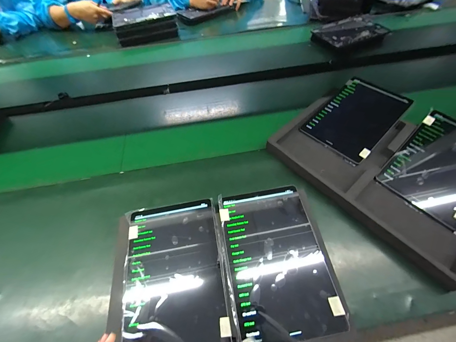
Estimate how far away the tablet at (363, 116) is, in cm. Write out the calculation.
Endpoints: (300, 129), (412, 100)
True size ~ 29.8 cm
Apparent size = sqrt((412 - 300)**2 + (129 - 100)**2) = 116 px
Focal length ~ 220 px
Distance from the camera = focal length * true size / apparent size = 220 * 29.8 / 116 = 56.5 cm
